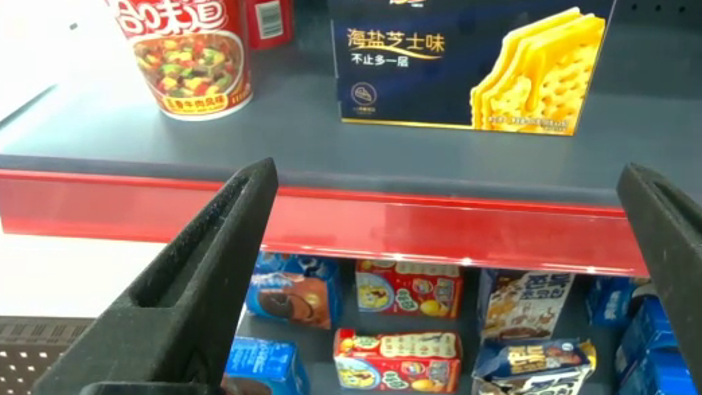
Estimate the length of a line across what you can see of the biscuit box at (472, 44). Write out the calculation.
Real span ≈ 15.1 cm
Opposite edges: (334, 44), (601, 44)
Span in the image = 601 − 334 = 267 px
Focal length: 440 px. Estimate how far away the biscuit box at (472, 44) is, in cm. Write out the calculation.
Depth = focal length × real span ÷ span in the image = 440 × 15.1 ÷ 267 = 24.9 cm
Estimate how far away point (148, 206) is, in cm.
25.4
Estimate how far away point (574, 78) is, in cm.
25.2
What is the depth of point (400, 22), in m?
0.245
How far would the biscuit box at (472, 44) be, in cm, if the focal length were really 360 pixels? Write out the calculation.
Depth = focal length × real span ÷ span in the image = 360 × 15.1 ÷ 267 = 20.4 cm
